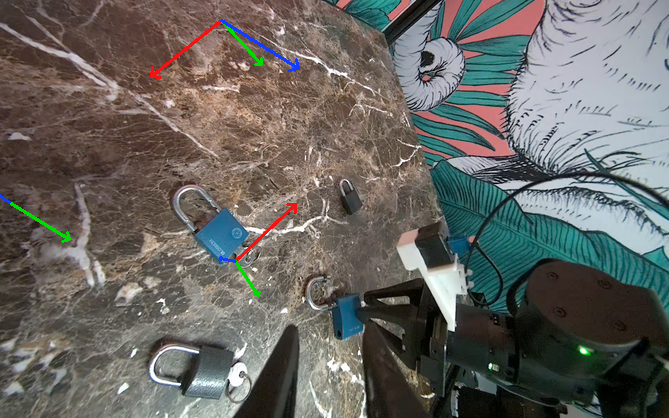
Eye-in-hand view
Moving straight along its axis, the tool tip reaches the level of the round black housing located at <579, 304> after 5.1cm.
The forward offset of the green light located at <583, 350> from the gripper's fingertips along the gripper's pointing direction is 3.1cm.
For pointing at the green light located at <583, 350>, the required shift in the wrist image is down.
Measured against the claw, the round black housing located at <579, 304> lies right.
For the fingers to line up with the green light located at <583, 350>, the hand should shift 16.4cm right.
